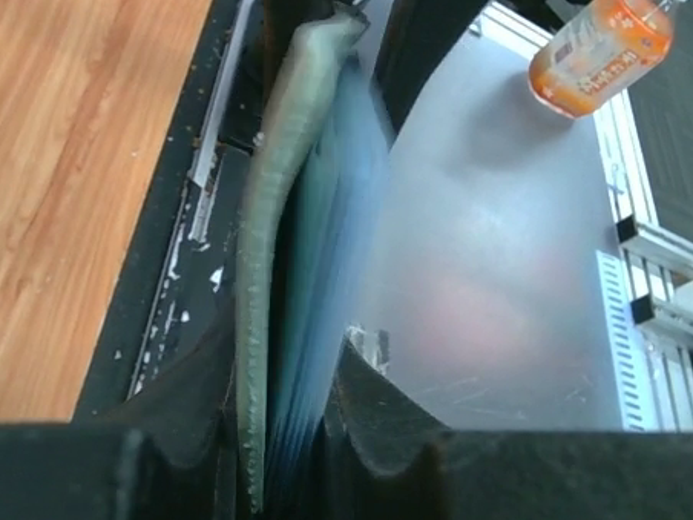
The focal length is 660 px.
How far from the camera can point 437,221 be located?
660 millimetres

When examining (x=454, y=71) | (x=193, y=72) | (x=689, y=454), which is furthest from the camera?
(x=454, y=71)

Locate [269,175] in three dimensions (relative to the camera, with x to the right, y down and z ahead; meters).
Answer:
(-0.010, -0.011, 0.084)

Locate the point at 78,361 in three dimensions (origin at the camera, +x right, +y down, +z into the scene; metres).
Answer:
(-0.174, 0.066, 0.419)

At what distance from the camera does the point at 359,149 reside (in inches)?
3.36

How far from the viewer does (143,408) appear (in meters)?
0.09

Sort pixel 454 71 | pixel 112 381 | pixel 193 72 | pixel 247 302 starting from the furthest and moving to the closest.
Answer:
pixel 454 71 → pixel 193 72 → pixel 112 381 → pixel 247 302

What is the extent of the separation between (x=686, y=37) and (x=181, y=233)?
398.3 centimetres

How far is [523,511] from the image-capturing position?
0.03m

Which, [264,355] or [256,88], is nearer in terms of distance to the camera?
[264,355]

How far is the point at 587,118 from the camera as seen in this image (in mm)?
913

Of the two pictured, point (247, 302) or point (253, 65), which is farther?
point (253, 65)

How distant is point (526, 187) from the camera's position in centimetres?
76.6

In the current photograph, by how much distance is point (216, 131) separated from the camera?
565mm

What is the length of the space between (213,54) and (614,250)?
511 mm

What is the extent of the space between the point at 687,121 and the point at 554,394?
9.988 ft

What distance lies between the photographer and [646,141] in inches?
115.24

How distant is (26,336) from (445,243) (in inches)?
15.38

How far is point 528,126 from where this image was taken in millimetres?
826

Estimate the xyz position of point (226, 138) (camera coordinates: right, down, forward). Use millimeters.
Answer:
(-106, -106, 567)

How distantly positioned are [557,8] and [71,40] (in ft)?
7.75

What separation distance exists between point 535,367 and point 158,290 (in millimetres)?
364

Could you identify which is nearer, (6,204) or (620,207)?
(6,204)
